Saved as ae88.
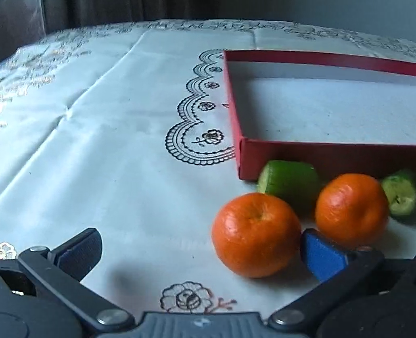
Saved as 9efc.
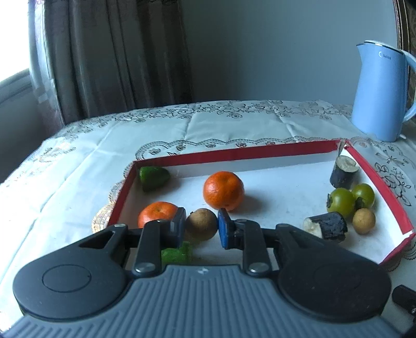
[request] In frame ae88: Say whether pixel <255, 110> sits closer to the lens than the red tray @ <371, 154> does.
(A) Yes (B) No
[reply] B
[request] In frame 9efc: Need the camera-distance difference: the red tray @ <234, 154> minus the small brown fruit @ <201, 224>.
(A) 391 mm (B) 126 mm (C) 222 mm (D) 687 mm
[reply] B
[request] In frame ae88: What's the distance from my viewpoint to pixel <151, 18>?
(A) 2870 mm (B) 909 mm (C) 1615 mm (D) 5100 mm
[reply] B
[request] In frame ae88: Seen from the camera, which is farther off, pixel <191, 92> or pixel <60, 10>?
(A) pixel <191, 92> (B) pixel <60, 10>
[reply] B
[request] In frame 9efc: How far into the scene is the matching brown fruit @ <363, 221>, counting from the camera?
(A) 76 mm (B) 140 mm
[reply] B
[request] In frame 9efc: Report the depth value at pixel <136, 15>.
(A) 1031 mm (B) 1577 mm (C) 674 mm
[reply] C
